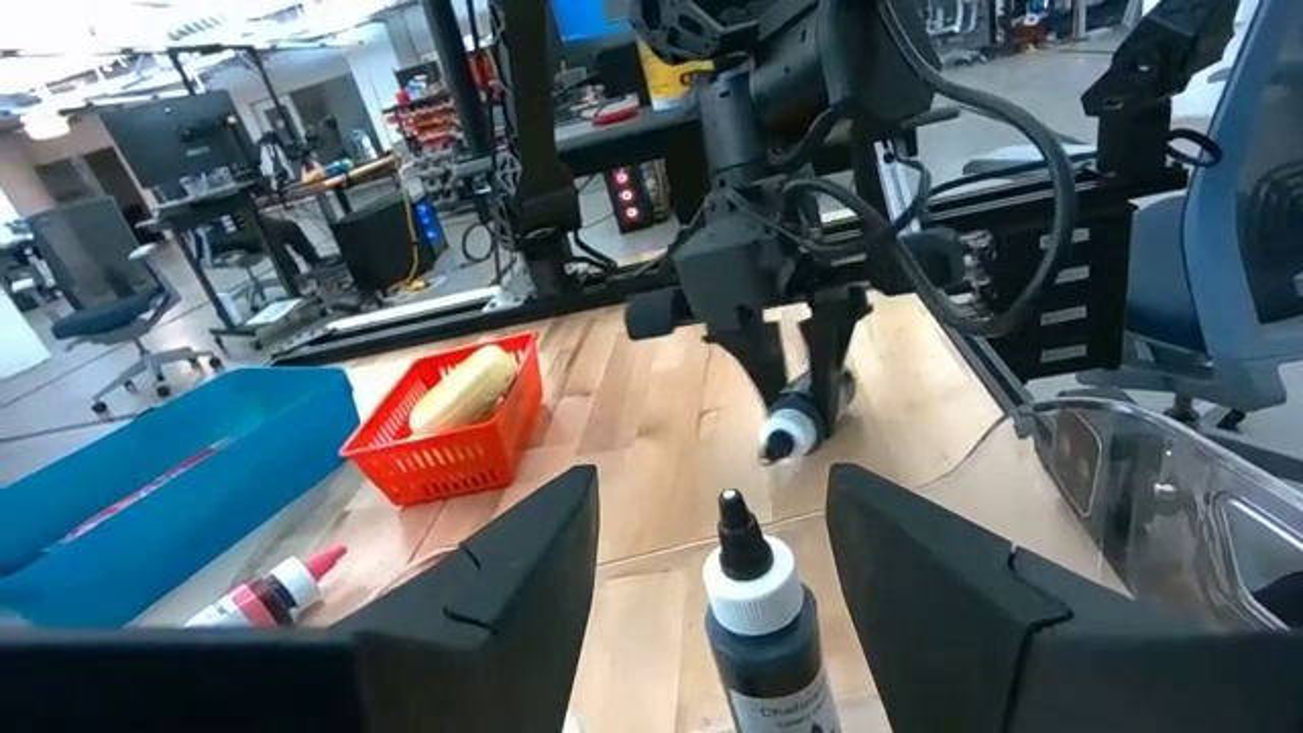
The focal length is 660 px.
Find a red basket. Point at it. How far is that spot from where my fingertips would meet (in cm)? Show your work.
Where the fingertips would meet: pixel (718, 488), depth ≈ 11.0 cm
Red basket: pixel (459, 461), depth ≈ 44.1 cm
Ahead = object depth - fingertip depth = 44.1 - 11.0 = 33.1 cm
Right of the fingertips ≈ -14.3 cm
Down from the fingertips ≈ 4.0 cm
Straight-line distance = √(ahead² + right² + down²) = √(33.1² + (-14.3)² + 4.0²) = 36.3 cm
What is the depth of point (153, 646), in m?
0.035
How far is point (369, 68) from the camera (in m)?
5.063
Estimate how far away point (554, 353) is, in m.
0.653
